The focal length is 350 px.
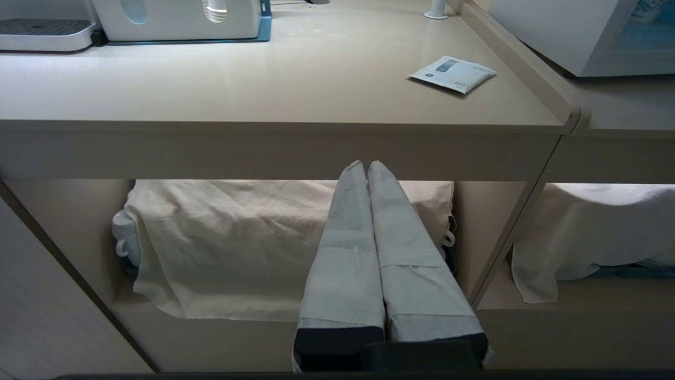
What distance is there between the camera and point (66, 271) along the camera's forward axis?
680mm

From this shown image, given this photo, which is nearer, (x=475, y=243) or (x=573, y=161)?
(x=573, y=161)

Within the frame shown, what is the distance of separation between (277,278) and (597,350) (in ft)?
2.957

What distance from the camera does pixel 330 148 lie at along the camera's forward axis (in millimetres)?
491

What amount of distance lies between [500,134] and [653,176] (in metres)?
0.272

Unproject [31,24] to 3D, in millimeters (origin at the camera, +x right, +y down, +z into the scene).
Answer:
(-563, -305, 655)

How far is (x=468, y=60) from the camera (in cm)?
63.2

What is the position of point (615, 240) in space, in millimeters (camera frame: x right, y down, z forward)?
(629, 115, 796)

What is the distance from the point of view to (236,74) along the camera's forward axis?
1.871ft

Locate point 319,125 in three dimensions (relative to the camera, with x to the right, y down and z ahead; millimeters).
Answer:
(-23, -84, 466)

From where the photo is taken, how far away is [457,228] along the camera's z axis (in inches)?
32.94

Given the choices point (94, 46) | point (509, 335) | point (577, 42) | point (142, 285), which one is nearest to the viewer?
point (577, 42)

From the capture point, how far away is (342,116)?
47.8cm

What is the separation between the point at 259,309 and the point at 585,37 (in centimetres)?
80.3

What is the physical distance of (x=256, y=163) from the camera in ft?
1.667

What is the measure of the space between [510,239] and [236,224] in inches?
21.83

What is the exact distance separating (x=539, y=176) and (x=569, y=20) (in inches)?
10.20

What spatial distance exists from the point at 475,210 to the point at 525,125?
0.301 meters

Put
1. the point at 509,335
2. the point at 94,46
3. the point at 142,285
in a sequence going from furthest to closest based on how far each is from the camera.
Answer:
1. the point at 509,335
2. the point at 142,285
3. the point at 94,46

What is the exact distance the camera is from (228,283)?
0.821 metres

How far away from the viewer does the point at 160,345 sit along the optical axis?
90.1 cm

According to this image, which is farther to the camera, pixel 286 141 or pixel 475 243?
pixel 475 243

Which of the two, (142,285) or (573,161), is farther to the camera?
(142,285)
